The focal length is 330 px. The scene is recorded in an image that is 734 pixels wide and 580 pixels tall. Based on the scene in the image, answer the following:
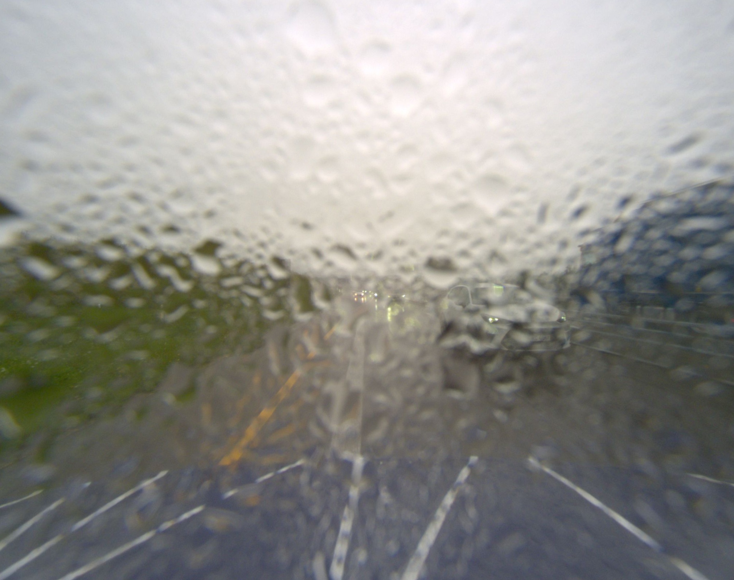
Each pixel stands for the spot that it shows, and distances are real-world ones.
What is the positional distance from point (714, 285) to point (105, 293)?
3447 centimetres

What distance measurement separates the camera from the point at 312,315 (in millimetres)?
21655

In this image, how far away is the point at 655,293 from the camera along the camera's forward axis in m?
10.1

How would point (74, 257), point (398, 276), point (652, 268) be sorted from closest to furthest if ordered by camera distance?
point (652, 268) < point (74, 257) < point (398, 276)

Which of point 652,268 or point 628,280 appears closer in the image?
point 652,268

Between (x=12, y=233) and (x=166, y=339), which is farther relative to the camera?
(x=12, y=233)

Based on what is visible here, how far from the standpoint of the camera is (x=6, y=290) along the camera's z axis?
71.5ft

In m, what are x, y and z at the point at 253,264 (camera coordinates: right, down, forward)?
(-18.45, -4.11, 53.22)

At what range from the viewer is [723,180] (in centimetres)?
802

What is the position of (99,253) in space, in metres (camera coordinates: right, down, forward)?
(-24.66, -3.35, 30.11)

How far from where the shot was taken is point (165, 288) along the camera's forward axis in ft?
104

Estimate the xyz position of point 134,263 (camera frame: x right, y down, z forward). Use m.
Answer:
(-22.77, -2.60, 32.04)

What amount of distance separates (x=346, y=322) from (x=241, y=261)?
39.9 meters

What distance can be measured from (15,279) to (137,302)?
7.29 m

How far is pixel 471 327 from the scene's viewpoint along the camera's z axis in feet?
25.2

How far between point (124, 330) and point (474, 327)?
54.1 ft

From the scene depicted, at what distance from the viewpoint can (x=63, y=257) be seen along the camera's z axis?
26.9 m

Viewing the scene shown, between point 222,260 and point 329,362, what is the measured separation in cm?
4299

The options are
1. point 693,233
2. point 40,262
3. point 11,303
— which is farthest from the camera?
point 40,262

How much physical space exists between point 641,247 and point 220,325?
1943cm

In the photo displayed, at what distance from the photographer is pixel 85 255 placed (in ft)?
95.3

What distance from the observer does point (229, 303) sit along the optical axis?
31474 mm

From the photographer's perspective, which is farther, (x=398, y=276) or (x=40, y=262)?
(x=398, y=276)
